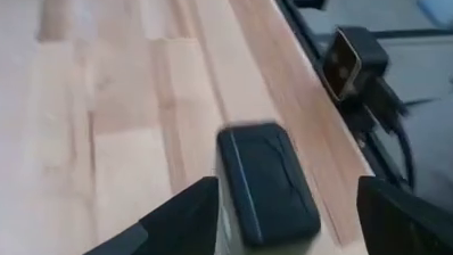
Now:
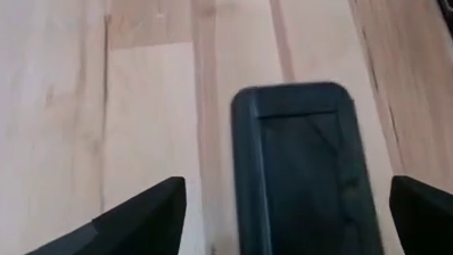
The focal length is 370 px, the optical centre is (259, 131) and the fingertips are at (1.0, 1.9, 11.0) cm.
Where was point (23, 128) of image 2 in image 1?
[24, 194]
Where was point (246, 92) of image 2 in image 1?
[226, 130]
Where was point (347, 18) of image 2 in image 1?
[270, 107]
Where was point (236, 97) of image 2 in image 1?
[219, 134]
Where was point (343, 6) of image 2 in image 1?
[266, 99]
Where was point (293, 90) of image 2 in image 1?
[252, 128]
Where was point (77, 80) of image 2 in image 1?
[69, 154]
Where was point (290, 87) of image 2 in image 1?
[250, 127]
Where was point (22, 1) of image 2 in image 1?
[17, 100]
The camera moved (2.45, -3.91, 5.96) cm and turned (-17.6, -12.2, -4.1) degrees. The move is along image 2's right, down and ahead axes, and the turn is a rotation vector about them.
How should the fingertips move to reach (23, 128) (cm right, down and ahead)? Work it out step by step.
Same point in image 1: (24, 194)
Lens distortion: small
Corrected for the turn = (24, 194) rotated by (17.6, 12.2, 4.1) degrees = (123, 66)
Disparity in x = 123 − 23 = 100 px
Pixels from centre = 123 − 259 = -136 px
Depth = (focal length × move right − pixels from centre × move ahead) / disparity = (370 × 2.45 − (-136) × 5.96) / 100 = (906.5 − (-810.56)) / 100 = 1717.06 / 100 = 17.2 cm
Right of the camera = (x − centre x) × depth / focal length = (23 − 259) × 17.2 / 370 = -11.0 cm
Down from the camera = (y − centre y) × depth / focal length = (128 − 131) × 17.2 / 370 = -0.1 cm
From the fingertips = (right, down, depth) − fingertips = (-11.0, -0.1, 17.2) − (1.0, 1.9, 11.0) = (-12.0, -2.0, 6.2) cm
Between the fingers? no
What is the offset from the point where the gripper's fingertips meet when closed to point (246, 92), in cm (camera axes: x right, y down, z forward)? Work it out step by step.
Same point in image 1: (226, 130)
Lens distortion: small
Corrected for the turn = (226, 130) rotated by (17.6, 12.2, 4.1) degrees = (310, 12)
Disparity in y = 12 − 92 = -80 px
Pixels from centre = 12 − 131 = -119 px
Depth = (focal length × move down − pixels from centre × move ahead) / disparity = (370 × (-3.91) − (-119) × 5.96) / (-80) = (-1446.7 − (-709.24)) / (-80) = -737.46 / (-80) = 9.2 cm
Right of the camera = (x − centre x) × depth / focal length = (246 − 259) × 9.2 / 370 = -0.3 cm
Down from the camera = (y − centre y) × depth / focal length = (92 − 131) × 9.2 / 370 = -1.0 cm
From the fingertips = (right, down, depth) − fingertips = (-0.3, -1.0, 9.2) − (1.0, 1.9, 11.0) = (-1.3, -2.9, -1.8) cm
Between the fingers? no
